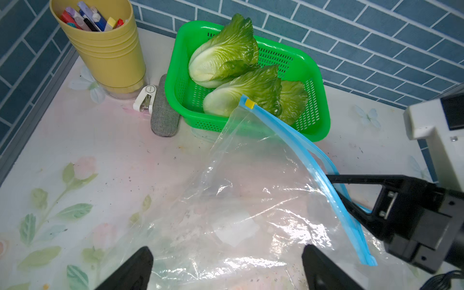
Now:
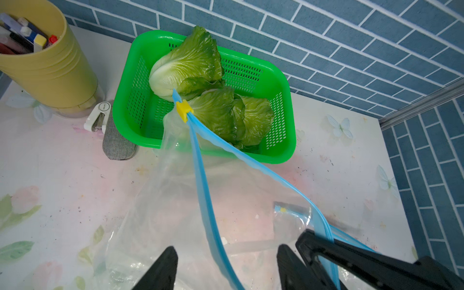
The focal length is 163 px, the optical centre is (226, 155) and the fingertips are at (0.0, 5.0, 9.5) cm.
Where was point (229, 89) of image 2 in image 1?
[272, 65]
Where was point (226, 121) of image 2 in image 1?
[270, 94]
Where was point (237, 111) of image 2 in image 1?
[277, 87]
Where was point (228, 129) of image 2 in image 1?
[270, 103]
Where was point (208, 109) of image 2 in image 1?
[251, 85]
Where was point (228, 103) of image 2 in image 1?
[271, 78]
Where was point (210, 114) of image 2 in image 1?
[253, 90]
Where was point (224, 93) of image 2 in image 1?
[268, 69]
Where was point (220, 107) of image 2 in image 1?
[264, 82]
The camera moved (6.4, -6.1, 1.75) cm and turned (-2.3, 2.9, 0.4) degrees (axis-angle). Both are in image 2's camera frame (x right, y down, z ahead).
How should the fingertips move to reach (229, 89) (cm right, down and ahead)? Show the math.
Match in image 1: (272, 65)
Lens distortion: small
Corrected for the turn = (272, 65) rotated by (2.3, -2.9, -0.4) degrees = (264, 57)
Shift in x = 264 - 229 = 35 px
Pixels from centre = 264 - 226 = 38 px
Depth = (focal length * move right - pixels from centre * move ahead) / shift = (163 * 6.4 - 38 * 1.75) / 35 = (1043.2 - 66.5) / 35 = 976.7 / 35 = 27.9 cm
Right of the camera ≈ 0.4 cm
Down from the camera ≈ -10.5 cm
From the fingertips = (right, down, depth) - fingertips = (0.4, -10.5, 27.9) - (0.0, 5.0, 9.5) = (0.4, -15.5, 18.4) cm
Between the fingers? no
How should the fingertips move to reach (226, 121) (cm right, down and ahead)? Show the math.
Match in image 1: (270, 94)
Lens distortion: small
Corrected for the turn = (270, 94) rotated by (2.3, -2.9, -0.4) degrees = (261, 87)
Shift in x = 261 - 226 = 35 px
Pixels from centre = 261 - 226 = 35 px
Depth = (focal length * move right - pixels from centre * move ahead) / shift = (163 * 6.4 - 35 * 1.75) / 35 = (1043.2 - 61.25) / 35 = 981.95 / 35 = 28.1 cm
Right of the camera ≈ 0.0 cm
Down from the camera ≈ -5.4 cm
From the fingertips = (right, down, depth) - fingertips = (0.0, -5.4, 28.1) - (0.0, 5.0, 9.5) = (0.0, -10.4, 18.6) cm
Between the fingers? no
